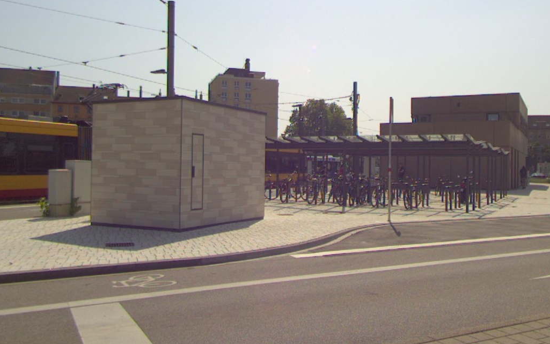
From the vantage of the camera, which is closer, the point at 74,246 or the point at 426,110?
the point at 74,246

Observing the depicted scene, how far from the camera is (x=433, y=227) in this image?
1209cm

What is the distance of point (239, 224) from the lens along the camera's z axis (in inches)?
487

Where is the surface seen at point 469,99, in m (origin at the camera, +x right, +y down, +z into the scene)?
(16.71, -6.04, 44.43)

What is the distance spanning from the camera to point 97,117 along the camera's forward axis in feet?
41.9

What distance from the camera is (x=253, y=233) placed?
10609mm

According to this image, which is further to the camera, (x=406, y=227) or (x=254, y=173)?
(x=254, y=173)

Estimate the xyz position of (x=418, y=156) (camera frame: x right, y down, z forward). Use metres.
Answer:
(10.37, -1.09, 37.59)

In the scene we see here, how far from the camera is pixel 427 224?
41.1 feet

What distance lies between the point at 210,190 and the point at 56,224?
3502 mm

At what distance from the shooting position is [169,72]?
62.4 ft

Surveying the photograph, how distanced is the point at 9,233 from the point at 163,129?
361cm

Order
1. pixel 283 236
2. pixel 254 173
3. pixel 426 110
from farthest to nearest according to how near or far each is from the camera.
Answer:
1. pixel 426 110
2. pixel 254 173
3. pixel 283 236

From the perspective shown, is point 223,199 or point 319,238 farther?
point 223,199

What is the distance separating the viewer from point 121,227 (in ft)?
38.9

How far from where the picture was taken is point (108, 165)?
12.6m

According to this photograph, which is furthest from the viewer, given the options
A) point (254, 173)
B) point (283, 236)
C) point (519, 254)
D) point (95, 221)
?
point (254, 173)

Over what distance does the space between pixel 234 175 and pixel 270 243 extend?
461cm

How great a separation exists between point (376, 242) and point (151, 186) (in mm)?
5192

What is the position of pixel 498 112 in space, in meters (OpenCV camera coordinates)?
(18.75, -4.75, 43.35)

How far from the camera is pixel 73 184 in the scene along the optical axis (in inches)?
576

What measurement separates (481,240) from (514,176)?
1397 inches

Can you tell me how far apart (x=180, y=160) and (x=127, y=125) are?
5.36 feet
